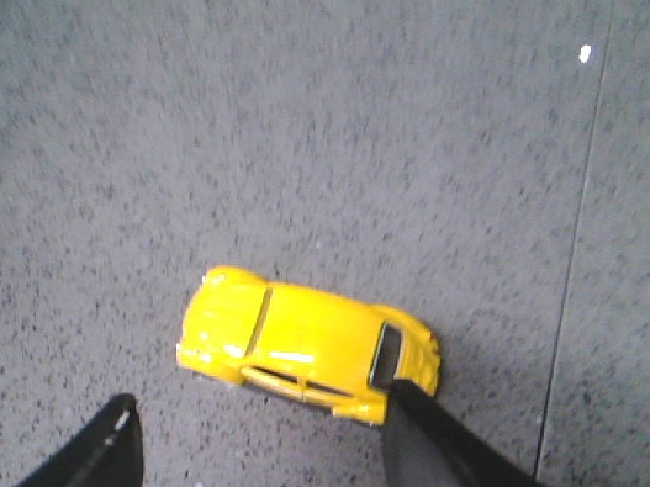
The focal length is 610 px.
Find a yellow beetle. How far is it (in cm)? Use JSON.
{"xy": [316, 348], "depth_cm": 22.1}
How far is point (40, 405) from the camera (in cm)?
26.6
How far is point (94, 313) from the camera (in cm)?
27.9
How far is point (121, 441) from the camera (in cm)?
9.6
